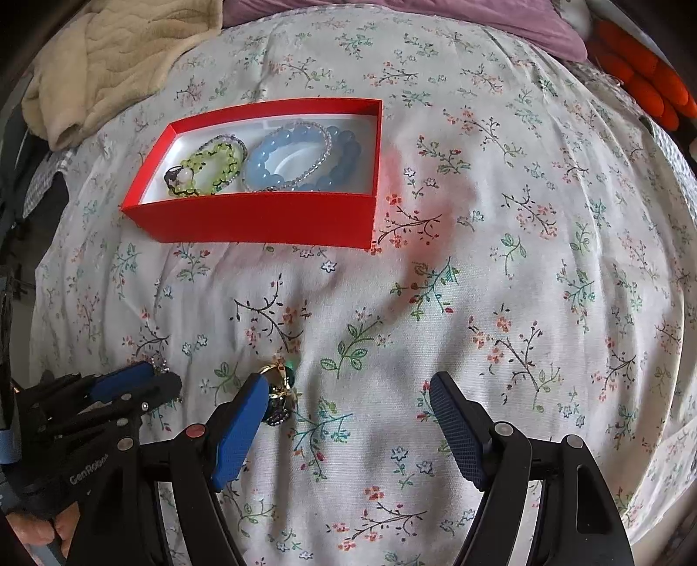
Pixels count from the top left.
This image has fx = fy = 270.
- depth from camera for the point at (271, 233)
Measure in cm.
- 16.3cm
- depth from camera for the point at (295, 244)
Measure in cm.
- 17.5cm
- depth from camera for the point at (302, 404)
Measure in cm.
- 15.1cm
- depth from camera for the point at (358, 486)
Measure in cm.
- 13.3cm
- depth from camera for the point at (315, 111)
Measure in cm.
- 15.4cm
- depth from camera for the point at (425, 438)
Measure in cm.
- 14.0cm
